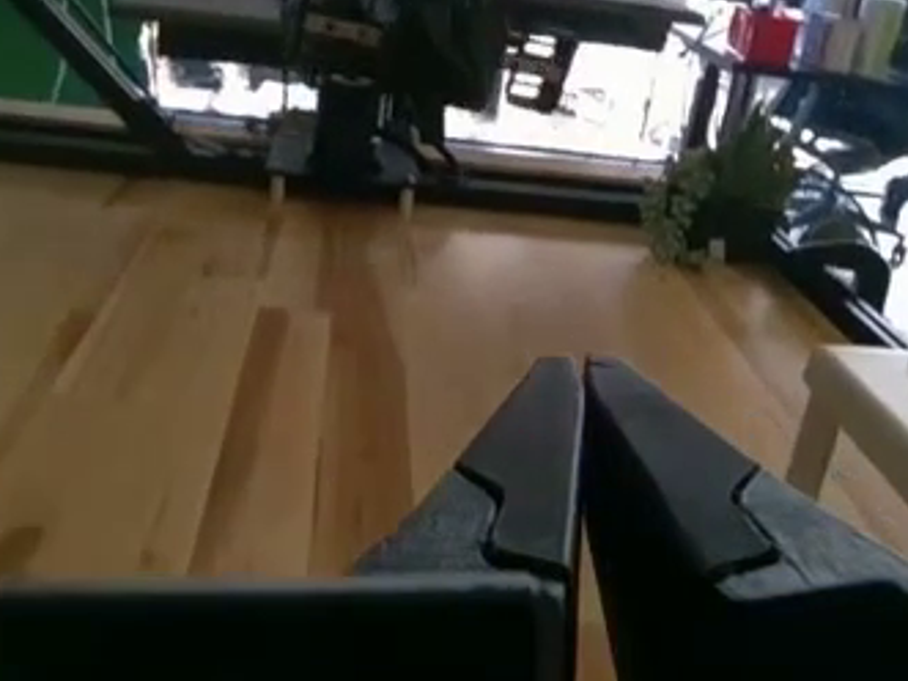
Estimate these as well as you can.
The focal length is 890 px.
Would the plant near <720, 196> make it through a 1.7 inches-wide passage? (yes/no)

no

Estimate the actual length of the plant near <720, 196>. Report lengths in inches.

5.2 inches

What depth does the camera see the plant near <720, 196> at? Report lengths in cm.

72.0 centimeters

